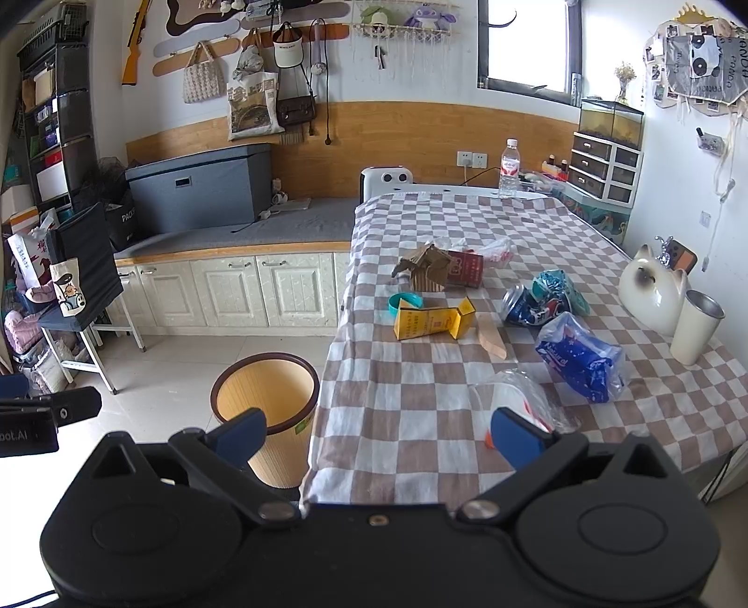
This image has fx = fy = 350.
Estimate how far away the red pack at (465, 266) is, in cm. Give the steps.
True size ≈ 6.1 cm
Endpoints: (464, 286), (466, 251)
Size in the image = √((466 - 464)² + (286 - 251)²) = 35 px
Depth = focal length · true size / size in the image = 350 · 6.1 / 35 = 61.0 cm
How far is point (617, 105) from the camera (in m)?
1.03
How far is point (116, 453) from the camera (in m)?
0.07
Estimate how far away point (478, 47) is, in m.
1.35
